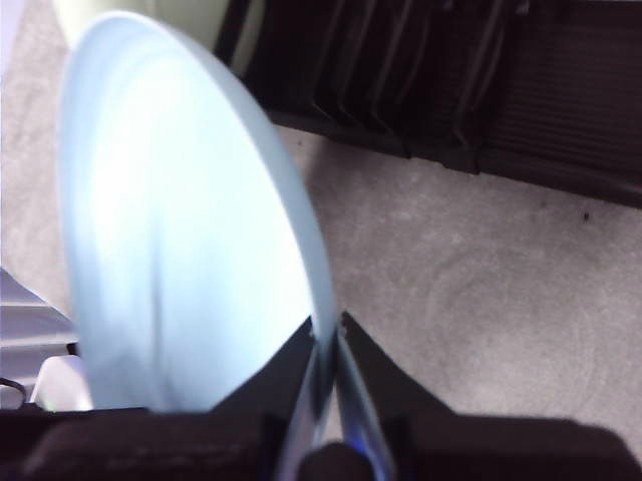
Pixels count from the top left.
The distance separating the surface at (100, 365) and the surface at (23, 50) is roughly 65.2 centimeters.
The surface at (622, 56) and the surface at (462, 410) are 23.4 centimeters apart.
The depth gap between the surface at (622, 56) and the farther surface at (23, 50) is 40.1 centimeters.
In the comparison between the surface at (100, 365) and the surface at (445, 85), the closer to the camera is the surface at (100, 365).
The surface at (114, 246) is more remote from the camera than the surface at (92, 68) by 4.2 centimeters.
